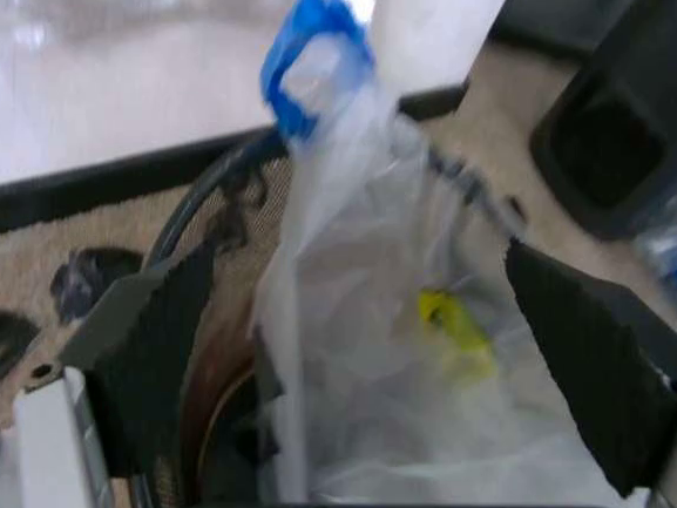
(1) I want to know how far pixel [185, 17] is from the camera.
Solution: 34.9 cm
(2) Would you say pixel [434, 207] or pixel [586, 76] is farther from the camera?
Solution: pixel [586, 76]
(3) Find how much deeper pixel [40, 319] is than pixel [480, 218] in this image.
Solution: 12.1 cm
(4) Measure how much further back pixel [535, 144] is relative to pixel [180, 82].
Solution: 36.6 cm
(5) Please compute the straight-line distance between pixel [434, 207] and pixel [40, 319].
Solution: 39.3 cm
